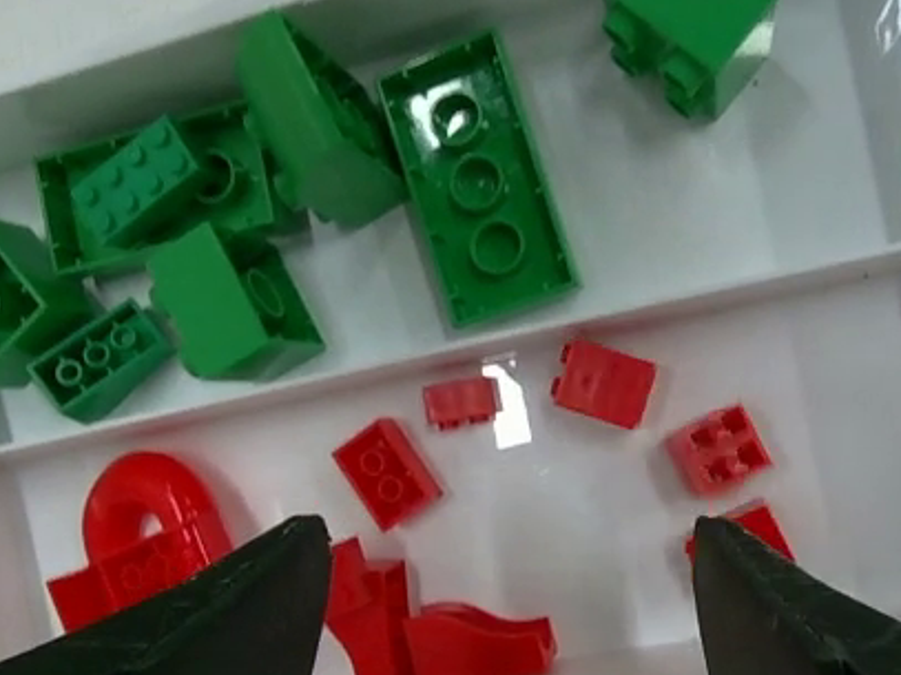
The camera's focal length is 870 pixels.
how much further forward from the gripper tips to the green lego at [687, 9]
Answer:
approximately 9.5 centimetres
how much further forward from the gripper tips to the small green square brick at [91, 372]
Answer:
approximately 7.4 centimetres
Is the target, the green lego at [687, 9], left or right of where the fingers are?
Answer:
right
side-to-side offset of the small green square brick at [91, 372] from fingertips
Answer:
11.0 centimetres left
